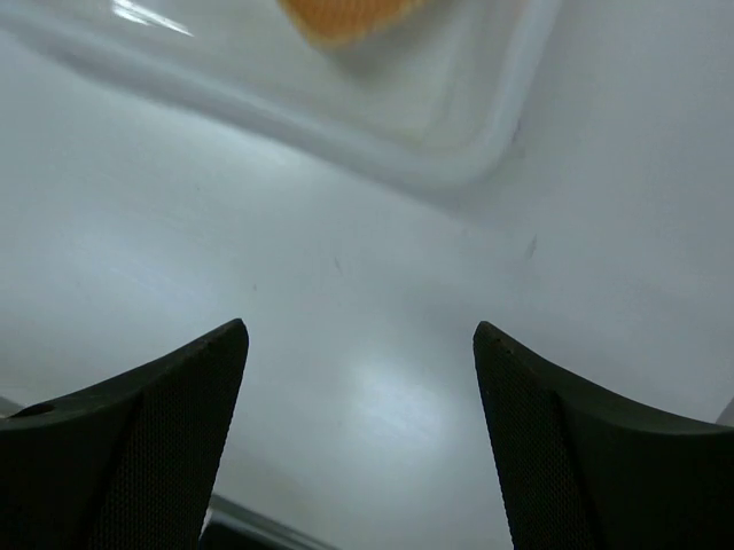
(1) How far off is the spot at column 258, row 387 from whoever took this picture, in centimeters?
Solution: 39.5 cm.
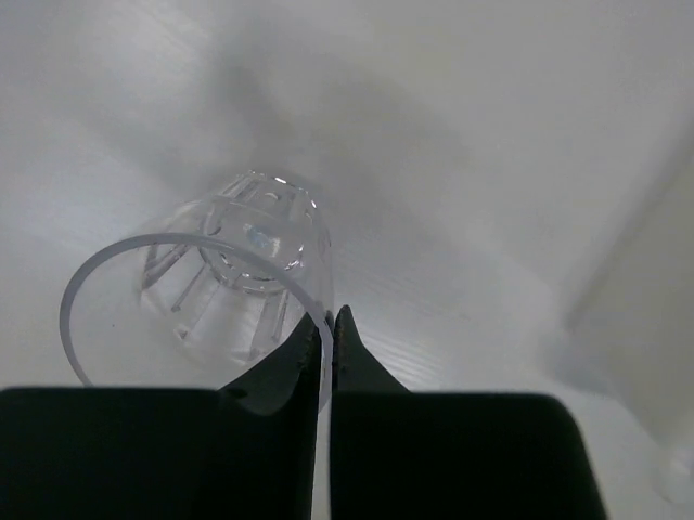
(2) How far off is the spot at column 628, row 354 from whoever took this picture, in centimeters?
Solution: 33.7 cm.
